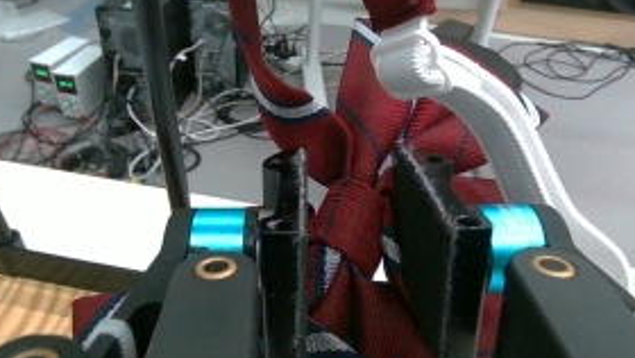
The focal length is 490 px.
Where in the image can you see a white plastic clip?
[422,71]

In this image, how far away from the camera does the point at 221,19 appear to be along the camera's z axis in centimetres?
148.3

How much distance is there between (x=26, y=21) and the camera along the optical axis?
1.972 meters

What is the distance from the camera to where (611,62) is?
7.100 feet

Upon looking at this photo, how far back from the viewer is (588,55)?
2.205 m

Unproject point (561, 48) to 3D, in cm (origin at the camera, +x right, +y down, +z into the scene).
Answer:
(109.9, -59.0, 224.4)

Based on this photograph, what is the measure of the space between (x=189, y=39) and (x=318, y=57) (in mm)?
463

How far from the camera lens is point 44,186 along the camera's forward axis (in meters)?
0.314

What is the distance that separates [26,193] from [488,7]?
5.284 ft

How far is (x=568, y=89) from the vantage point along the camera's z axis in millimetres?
1936

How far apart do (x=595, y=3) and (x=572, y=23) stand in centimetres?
11.7

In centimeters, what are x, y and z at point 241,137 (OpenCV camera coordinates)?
(-23.9, -13.2, 153.7)

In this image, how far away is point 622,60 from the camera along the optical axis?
7.230ft

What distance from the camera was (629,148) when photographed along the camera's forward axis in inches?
64.67

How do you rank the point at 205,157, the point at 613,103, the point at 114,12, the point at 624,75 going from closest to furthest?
the point at 114,12, the point at 205,157, the point at 613,103, the point at 624,75

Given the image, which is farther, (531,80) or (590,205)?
(531,80)

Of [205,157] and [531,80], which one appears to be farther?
[531,80]

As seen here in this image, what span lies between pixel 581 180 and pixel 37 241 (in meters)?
1.539
